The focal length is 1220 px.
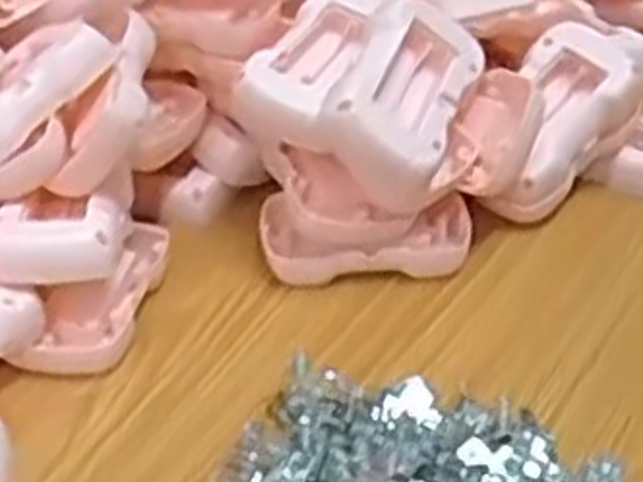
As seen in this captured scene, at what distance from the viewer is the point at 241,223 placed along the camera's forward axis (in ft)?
1.866

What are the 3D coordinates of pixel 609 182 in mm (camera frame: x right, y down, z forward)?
(136, -27, 582)

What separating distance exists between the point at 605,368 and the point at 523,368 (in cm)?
3.1

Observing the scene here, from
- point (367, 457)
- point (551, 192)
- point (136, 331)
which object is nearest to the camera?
point (367, 457)

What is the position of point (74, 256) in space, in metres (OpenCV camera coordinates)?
(-0.094, 0.006, 0.462)

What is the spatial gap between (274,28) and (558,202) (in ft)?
0.502

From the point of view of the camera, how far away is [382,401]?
1.429 ft

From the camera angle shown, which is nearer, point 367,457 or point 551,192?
point 367,457

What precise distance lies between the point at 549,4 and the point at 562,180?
9.3cm

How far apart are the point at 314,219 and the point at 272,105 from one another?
0.050m

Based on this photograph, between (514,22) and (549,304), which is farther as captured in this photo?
(514,22)

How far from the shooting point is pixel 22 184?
48.7 cm

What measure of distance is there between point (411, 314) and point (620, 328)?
0.281 ft

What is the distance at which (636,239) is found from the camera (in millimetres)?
556

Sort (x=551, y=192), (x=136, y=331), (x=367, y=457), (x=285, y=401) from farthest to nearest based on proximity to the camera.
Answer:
(x=551, y=192) → (x=136, y=331) → (x=285, y=401) → (x=367, y=457)

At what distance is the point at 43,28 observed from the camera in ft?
1.696

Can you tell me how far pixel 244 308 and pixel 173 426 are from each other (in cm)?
7.9

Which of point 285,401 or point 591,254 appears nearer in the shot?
point 285,401

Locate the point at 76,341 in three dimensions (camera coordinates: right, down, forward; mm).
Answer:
(-98, 40, 485)

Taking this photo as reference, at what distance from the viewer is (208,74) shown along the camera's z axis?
0.553 m

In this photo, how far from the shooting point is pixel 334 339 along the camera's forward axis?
508mm

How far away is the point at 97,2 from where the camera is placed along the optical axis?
1.747 ft

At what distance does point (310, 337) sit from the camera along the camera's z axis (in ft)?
1.667
